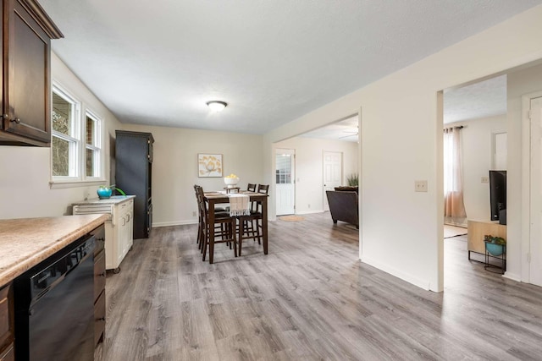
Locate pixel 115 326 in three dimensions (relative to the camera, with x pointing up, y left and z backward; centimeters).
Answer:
(-113, 119, -177)

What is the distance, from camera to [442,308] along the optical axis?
2004mm

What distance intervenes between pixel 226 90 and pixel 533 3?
2952 mm

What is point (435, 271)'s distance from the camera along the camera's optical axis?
7.47ft

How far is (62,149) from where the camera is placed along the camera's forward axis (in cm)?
273

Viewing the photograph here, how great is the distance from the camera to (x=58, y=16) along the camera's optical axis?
176 centimetres

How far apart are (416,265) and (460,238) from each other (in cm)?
256

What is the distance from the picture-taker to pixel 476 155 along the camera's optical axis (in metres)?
5.13

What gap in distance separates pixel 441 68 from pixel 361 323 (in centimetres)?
243

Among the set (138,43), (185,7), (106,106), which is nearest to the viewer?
(185,7)

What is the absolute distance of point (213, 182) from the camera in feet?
19.7

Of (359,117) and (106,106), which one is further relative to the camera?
(106,106)

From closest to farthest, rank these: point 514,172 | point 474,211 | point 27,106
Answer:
point 27,106 → point 514,172 → point 474,211

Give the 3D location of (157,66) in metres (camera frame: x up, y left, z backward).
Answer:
(1.25, 1.23, -2.52)

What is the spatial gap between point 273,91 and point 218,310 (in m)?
2.80

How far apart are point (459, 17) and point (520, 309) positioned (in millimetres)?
2453

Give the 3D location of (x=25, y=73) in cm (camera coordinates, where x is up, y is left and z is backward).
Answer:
(58, 134, -126)

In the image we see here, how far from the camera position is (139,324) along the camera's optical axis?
1810 millimetres

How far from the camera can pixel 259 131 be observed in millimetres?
6148

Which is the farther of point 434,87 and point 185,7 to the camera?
point 434,87

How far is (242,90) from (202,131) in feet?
9.73

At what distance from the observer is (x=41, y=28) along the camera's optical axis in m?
1.38

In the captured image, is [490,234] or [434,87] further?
[490,234]
